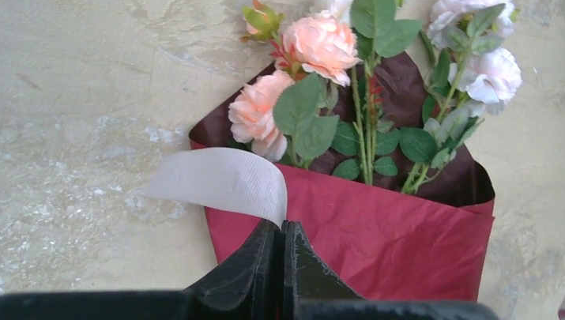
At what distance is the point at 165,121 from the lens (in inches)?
10.89

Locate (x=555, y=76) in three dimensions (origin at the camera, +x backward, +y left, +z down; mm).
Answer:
(-433, -362, -111)

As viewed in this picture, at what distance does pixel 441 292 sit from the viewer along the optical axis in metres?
0.32

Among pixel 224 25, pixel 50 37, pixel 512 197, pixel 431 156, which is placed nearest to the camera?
pixel 50 37

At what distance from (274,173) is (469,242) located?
25.2cm

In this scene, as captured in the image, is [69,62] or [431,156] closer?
[69,62]

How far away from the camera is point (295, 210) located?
269 millimetres

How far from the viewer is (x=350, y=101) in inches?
12.95

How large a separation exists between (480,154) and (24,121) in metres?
0.43

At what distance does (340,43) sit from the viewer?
0.24 metres

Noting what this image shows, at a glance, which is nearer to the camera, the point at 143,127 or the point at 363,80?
the point at 143,127

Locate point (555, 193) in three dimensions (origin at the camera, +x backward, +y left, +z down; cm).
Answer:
(-42.7, -36.2, 4.4)

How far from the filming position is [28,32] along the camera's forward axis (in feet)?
0.82

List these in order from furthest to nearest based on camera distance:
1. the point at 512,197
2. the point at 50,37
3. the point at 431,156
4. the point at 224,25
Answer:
1. the point at 512,197
2. the point at 431,156
3. the point at 224,25
4. the point at 50,37

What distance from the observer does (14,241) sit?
24.2 centimetres

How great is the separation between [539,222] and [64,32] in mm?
542

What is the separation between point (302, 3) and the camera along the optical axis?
1.041 feet

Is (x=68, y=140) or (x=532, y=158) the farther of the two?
(x=532, y=158)

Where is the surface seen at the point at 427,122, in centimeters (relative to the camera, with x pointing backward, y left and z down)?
(-33.0, -14.3, -3.7)

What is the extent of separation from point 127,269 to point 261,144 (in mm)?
141

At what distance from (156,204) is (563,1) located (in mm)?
565

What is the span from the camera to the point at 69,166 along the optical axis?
25.4 centimetres

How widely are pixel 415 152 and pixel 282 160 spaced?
0.14 metres
